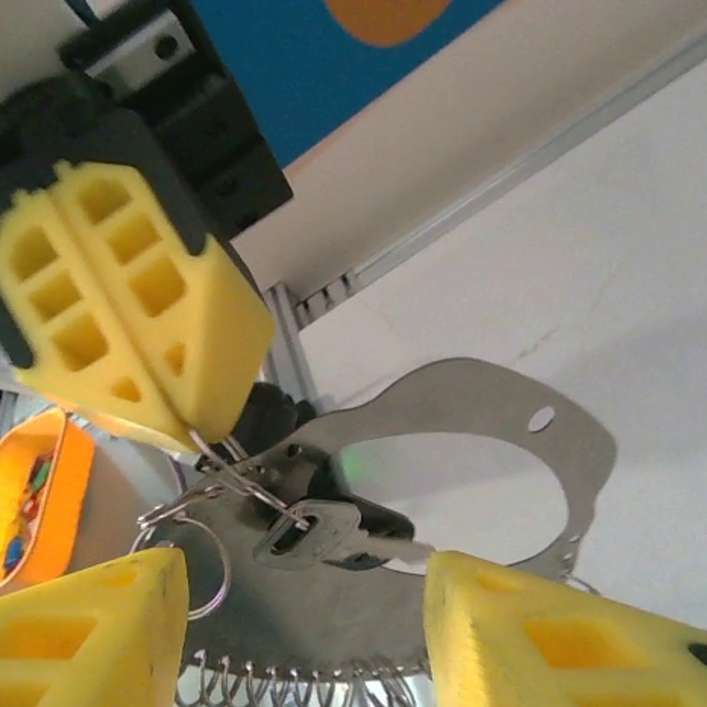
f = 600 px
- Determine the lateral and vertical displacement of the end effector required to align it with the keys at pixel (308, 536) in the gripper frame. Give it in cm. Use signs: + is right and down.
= [0.1, 3.1]
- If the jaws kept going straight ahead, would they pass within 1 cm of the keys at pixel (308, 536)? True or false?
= false
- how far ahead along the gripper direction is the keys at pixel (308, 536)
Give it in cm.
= 4.3
